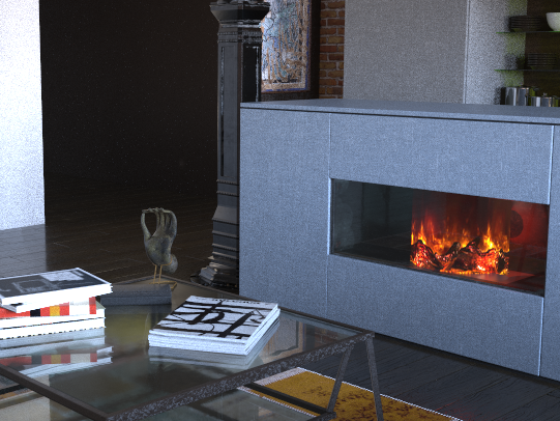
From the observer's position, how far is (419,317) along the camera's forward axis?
3331 millimetres

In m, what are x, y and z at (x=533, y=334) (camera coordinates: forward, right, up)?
(3.04, 0.81, -0.40)

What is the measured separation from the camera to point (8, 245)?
16.4 ft

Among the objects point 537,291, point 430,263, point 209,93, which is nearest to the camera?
point 537,291

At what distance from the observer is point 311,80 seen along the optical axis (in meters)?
7.35

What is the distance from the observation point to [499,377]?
306 centimetres

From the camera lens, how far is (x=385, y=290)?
3.42 metres

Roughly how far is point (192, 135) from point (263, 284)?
3208 mm

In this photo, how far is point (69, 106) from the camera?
7.93 meters

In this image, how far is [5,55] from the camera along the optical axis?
531 centimetres

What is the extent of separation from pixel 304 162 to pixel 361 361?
0.84 m

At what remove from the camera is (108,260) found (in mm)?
4649

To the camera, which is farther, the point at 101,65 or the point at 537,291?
the point at 101,65

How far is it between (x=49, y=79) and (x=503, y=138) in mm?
5863

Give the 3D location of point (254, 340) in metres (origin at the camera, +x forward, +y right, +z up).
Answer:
(2.00, -0.06, -0.28)

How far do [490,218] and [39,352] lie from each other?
1721 mm

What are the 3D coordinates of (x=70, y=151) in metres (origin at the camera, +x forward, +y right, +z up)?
(7.99, -1.85, 0.52)

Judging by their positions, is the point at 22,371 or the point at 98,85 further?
the point at 98,85

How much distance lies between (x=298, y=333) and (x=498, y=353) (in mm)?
1252

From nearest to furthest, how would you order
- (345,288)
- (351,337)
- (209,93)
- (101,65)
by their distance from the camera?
(351,337) < (345,288) < (209,93) < (101,65)

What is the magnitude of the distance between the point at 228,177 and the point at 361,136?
3.06ft

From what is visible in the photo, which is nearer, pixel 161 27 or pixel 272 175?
pixel 272 175

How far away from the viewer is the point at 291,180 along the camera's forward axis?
3676mm
